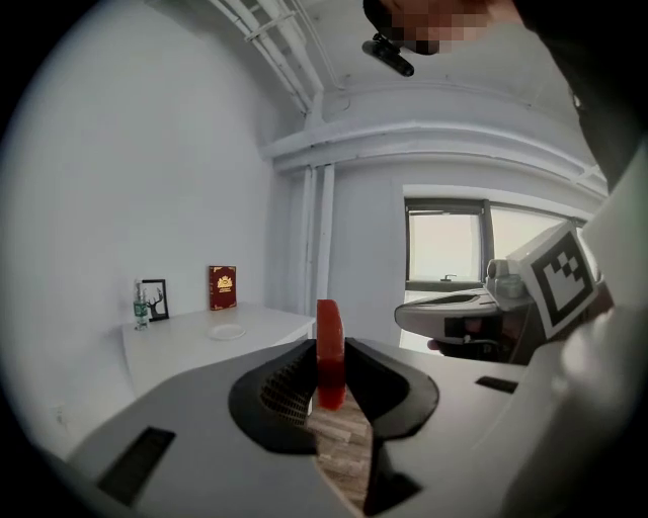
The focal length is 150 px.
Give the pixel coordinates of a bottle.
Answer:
(140, 307)

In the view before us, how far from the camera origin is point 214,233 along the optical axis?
807mm

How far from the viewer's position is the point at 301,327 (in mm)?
687

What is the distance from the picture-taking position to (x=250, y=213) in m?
1.08

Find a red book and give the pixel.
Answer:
[222, 286]

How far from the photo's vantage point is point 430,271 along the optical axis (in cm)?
131.7

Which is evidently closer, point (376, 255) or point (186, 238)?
point (186, 238)

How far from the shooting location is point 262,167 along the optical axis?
114.2 cm

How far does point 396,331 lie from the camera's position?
110.3cm

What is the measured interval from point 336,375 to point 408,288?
1.51m

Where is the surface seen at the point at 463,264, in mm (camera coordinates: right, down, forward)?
(1323, 45, 1188)

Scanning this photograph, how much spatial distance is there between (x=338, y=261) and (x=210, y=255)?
0.96m

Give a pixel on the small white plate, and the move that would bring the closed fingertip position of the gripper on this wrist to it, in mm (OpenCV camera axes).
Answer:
(226, 332), offset (-423, 247, 419)

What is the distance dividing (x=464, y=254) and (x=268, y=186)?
194.9cm

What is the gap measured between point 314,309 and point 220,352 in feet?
2.79

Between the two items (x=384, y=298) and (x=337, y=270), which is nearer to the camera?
(x=384, y=298)

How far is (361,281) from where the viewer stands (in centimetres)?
123.6

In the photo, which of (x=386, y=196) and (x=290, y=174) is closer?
(x=386, y=196)

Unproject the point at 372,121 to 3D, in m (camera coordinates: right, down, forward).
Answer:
(0.294, -0.896, 0.765)

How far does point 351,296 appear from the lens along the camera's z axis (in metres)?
1.26

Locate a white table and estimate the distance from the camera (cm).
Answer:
[253,323], 67.3 cm

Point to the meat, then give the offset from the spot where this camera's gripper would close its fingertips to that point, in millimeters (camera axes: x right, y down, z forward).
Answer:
(328, 330), offset (-7, -3, -8)
